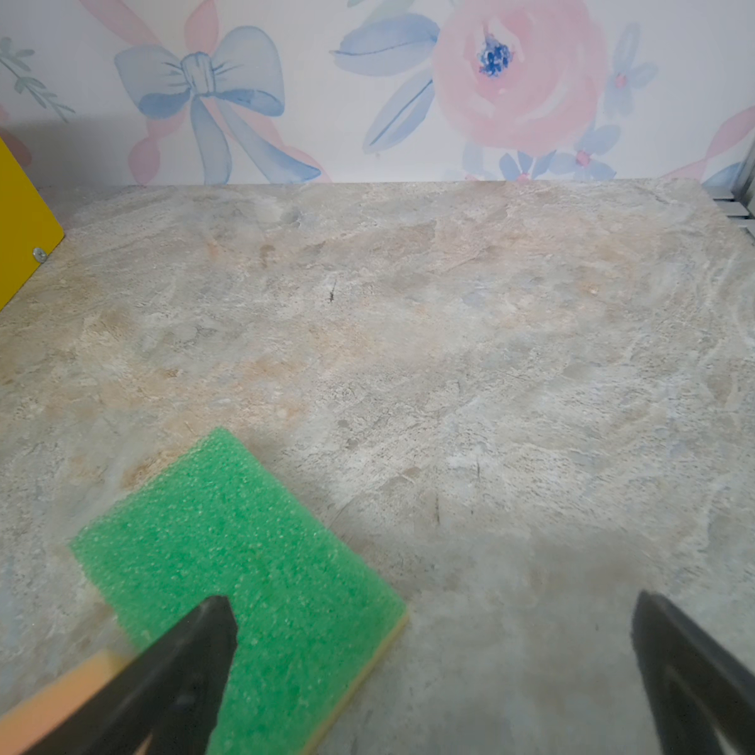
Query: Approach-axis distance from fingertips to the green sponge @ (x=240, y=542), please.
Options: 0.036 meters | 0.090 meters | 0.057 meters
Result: 0.057 meters
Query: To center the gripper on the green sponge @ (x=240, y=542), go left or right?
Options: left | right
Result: left
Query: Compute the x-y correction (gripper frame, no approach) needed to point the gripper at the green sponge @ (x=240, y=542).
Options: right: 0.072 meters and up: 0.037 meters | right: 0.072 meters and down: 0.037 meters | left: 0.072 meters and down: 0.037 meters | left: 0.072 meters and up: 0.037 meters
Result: left: 0.072 meters and down: 0.037 meters
